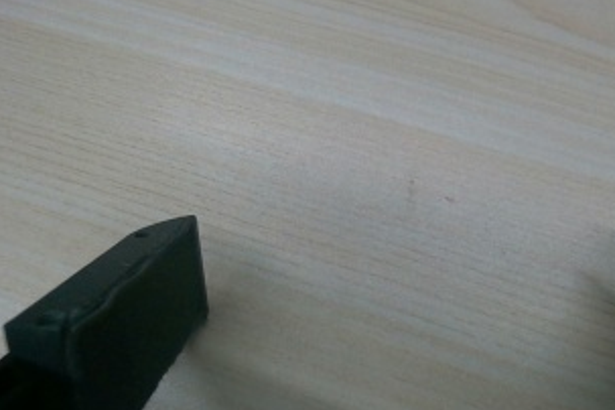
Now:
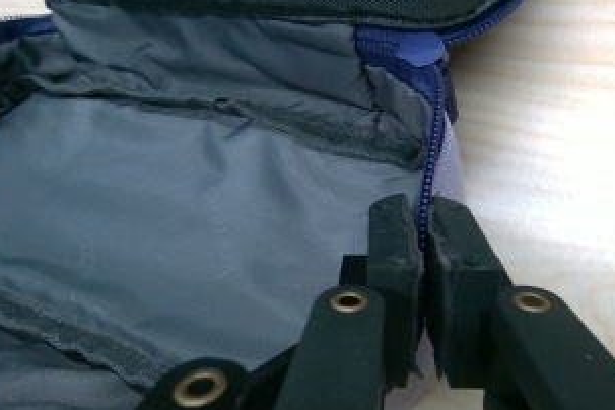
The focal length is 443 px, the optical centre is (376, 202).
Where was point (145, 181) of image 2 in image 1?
out of view
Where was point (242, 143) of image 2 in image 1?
out of view
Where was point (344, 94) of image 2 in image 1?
out of view
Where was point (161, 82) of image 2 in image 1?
out of view
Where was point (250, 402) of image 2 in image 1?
on the gripper
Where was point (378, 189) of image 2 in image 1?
out of view
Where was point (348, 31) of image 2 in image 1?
out of view
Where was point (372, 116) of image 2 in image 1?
out of view
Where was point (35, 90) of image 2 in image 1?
out of view
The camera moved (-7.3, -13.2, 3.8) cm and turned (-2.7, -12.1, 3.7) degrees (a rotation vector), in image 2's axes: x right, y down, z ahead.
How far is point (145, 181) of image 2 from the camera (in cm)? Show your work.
Same point in image 1: out of view, so can't triangulate
Depth ≈ 17.0 cm
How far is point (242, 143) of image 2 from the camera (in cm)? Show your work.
Same point in image 1: out of view, so can't triangulate
Depth ≈ 17.0 cm
